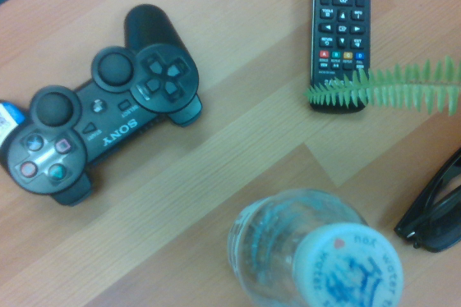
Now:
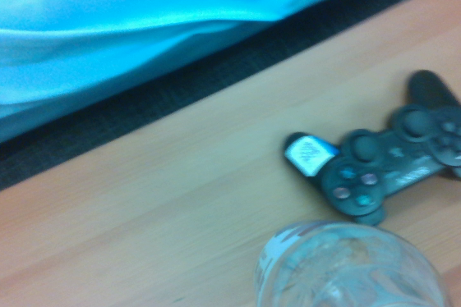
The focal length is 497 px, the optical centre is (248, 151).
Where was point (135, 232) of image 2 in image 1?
out of view
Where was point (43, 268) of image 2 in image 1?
out of view
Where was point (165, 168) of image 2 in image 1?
out of view
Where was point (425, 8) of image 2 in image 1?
out of view
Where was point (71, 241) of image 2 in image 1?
out of view
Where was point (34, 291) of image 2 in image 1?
out of view
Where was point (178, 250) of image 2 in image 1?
out of view
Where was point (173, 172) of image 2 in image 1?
out of view
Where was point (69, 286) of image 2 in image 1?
out of view
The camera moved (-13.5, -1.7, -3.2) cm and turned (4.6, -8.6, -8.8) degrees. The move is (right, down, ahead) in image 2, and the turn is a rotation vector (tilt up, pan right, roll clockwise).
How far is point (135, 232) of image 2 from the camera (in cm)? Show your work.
In image 1: out of view, so can't triangulate
Depth ≈ 40.5 cm
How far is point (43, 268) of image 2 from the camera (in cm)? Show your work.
In image 1: out of view, so can't triangulate
Depth ≈ 39.9 cm
